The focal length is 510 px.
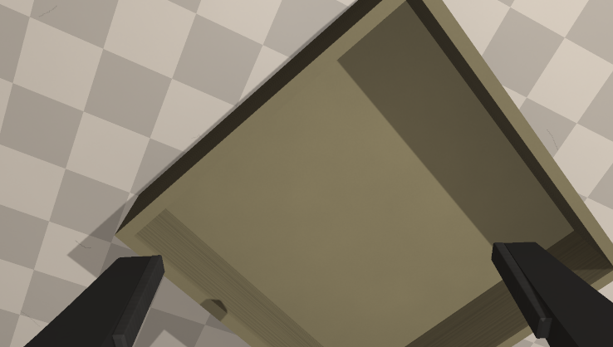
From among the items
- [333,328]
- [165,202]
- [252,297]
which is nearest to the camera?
[165,202]

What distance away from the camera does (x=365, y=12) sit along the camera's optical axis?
0.174 meters

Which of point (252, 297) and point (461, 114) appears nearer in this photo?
point (461, 114)

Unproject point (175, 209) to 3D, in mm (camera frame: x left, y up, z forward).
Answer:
(60, -16, 233)

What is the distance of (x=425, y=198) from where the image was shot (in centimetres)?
23.6

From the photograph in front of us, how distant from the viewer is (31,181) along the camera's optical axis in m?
0.228

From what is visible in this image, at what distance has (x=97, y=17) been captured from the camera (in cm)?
20.3

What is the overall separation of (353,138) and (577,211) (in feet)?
0.319

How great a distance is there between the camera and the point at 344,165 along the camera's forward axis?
0.228 metres

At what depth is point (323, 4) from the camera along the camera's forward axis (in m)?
0.204

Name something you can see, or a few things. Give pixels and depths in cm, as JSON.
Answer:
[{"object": "tray", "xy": [370, 203], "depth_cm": 23.6}]

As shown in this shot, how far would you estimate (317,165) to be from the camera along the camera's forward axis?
8.96 inches

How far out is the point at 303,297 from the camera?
0.837 ft

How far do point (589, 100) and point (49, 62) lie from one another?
0.758 ft

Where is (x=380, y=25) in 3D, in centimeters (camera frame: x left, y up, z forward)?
(-3.0, 6.0, 20.5)

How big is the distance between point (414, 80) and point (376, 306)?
11.8 centimetres

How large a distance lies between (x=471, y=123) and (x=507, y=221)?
0.182 feet
